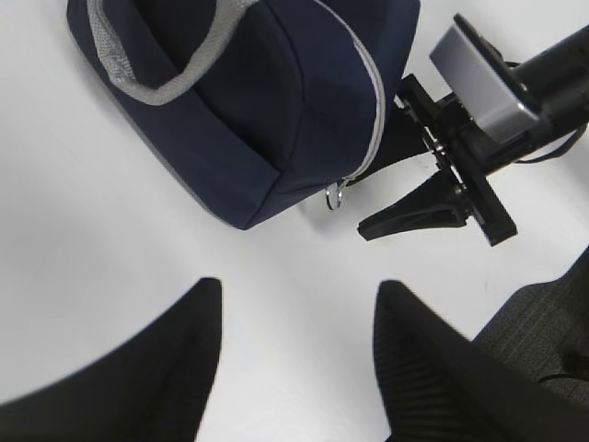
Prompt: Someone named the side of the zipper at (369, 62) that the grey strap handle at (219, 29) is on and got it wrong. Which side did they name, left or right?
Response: Right.

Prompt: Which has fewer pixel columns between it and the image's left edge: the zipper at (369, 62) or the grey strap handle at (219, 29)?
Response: The grey strap handle.

